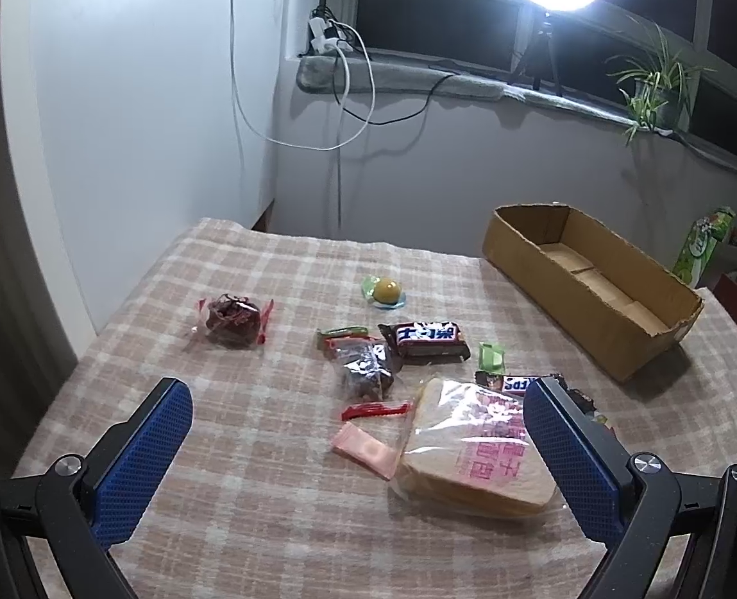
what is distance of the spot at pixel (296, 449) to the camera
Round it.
Around 25 centimetres.
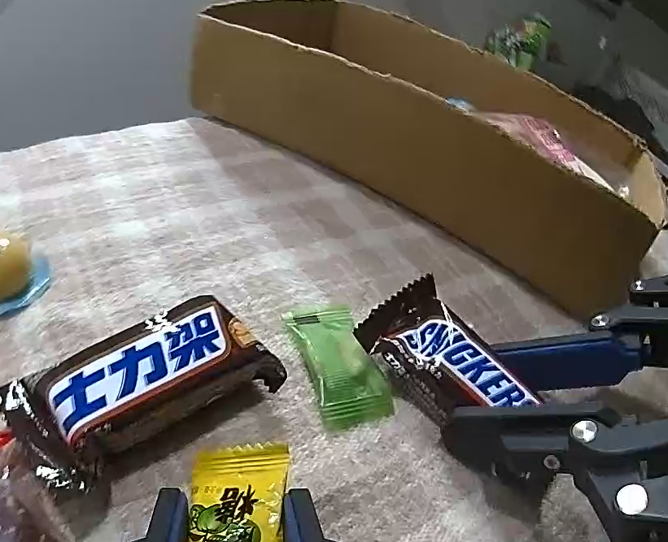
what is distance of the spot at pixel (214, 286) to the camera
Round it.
Around 17 centimetres.
